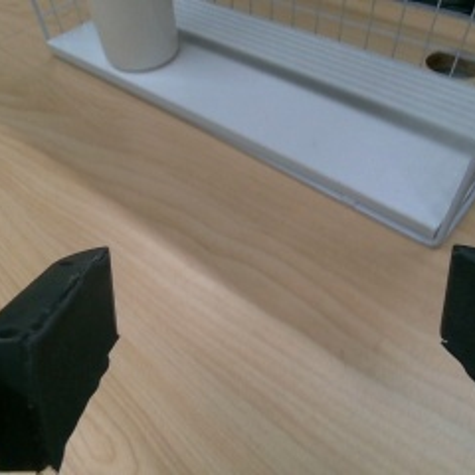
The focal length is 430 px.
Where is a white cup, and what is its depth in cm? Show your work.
Position in the image: (135, 22)
Opposite edges: (99, 35), (177, 35)
Apparent size = 177 - 99 = 78 px
Physical size ≈ 6.2 cm
Distance = focal length · physical size / apparent size = 430 · 6.2 / 78 = 34.2 cm
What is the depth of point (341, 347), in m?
0.219
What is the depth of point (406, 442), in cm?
18.9
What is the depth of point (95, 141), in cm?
33.1
